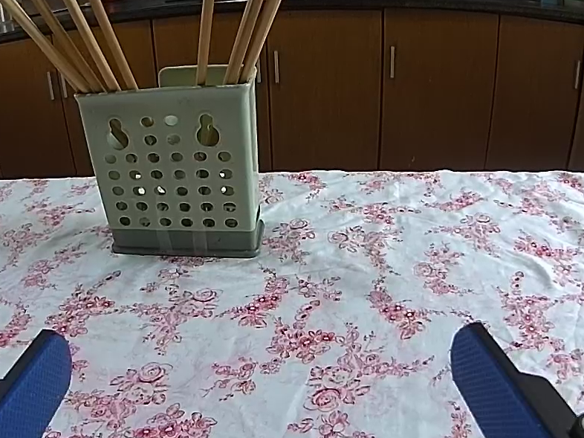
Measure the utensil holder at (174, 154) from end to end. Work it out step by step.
Actual span ~ 15.2 cm
Edge pixels: (163, 68), (174, 254)
Span in the image = sqrt((174 - 163)**2 + (254 - 68)**2) = 186 px
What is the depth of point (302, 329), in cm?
28.9
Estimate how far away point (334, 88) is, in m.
1.45
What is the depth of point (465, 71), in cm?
138.8
